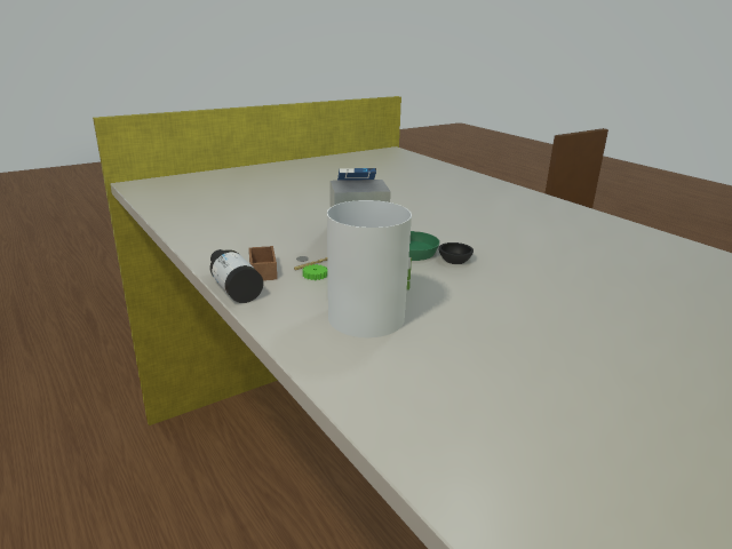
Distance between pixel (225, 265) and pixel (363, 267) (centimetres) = 25 centimetres
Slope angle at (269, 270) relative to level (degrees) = 90°
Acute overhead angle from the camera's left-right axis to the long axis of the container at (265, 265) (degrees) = 77°
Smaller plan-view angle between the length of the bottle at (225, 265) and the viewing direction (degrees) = 33°
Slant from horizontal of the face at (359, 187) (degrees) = 1°
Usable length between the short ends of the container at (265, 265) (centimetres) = 7 centimetres
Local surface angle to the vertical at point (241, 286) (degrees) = 0°
